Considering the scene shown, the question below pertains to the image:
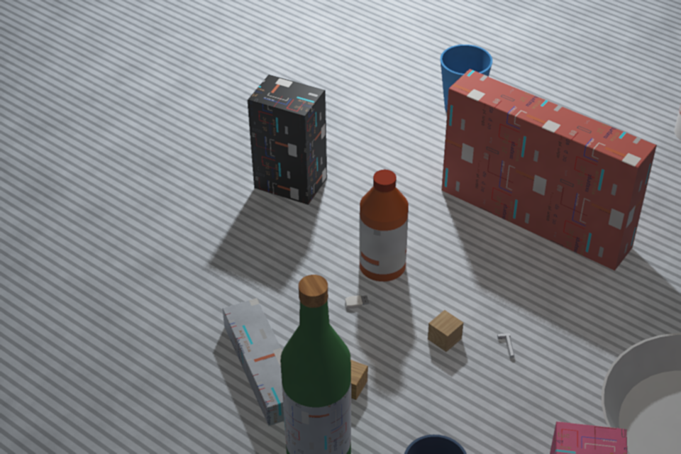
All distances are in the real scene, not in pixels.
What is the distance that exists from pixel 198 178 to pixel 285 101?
0.711ft

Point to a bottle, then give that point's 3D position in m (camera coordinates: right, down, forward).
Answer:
(316, 378), at (-0.026, 0.159, 1.223)

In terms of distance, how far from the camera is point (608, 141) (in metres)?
1.51

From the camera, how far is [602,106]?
6.107ft

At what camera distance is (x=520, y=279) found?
1.59 meters

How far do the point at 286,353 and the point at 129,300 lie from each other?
40.2 cm

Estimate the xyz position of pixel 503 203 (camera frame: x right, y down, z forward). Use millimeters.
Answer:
(231, -34, 1656)

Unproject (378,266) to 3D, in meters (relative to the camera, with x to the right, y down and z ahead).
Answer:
(0.051, 0.053, 1.570)

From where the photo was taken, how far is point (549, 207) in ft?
5.27

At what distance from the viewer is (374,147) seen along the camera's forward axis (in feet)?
5.88

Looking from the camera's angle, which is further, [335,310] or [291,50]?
[291,50]

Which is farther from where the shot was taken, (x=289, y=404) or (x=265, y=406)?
(x=265, y=406)

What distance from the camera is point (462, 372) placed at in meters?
1.48

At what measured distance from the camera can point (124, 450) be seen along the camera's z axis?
1394mm

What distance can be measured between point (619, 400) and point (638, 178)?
0.28m

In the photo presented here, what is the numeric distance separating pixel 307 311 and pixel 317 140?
518mm

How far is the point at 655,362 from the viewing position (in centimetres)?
146.2

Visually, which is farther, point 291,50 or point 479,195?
point 291,50
